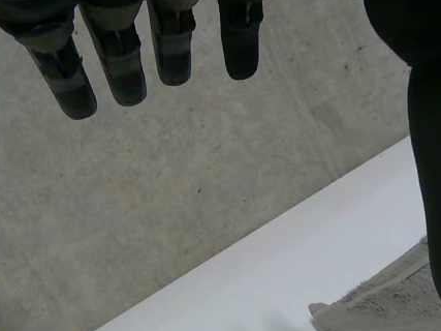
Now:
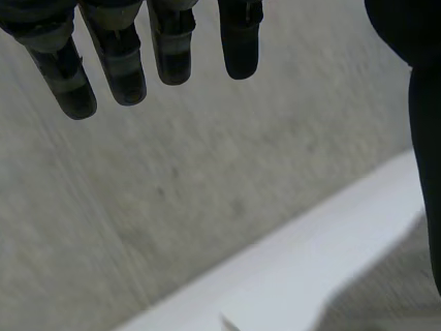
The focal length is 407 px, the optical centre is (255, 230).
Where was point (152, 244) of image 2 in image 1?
[339, 120]
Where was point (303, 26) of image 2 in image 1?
out of view
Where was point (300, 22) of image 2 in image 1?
out of view
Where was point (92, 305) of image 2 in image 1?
[290, 174]
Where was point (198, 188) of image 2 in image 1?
[381, 64]
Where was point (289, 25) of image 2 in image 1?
out of view
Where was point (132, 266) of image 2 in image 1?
[323, 140]
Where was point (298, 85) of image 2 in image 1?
out of view
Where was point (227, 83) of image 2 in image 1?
out of view
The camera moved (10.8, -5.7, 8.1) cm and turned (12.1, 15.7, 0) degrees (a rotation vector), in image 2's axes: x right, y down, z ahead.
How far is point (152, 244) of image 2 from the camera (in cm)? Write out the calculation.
Same point in image 1: (339, 120)
Lens distortion: small
With the camera's turn undone = (339, 120) rotated by (-12.1, -15.7, 0) degrees = (225, 210)
Parallax in x = 225 - 152 = 73 px
Pixels from centre = 225 - 255 = -30 px
Depth = (focal length * move right - pixels from centre * move ahead) / parallax = (407 * 10.8 - (-30) * 8.1) / 73 = (4395.6 - (-243)) / 73 = 4638.6 / 73 = 63.5 cm
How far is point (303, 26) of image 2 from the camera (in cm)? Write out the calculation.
Same point in image 1: out of view, so can't triangulate
Estimated depth ≈ 79.9 cm
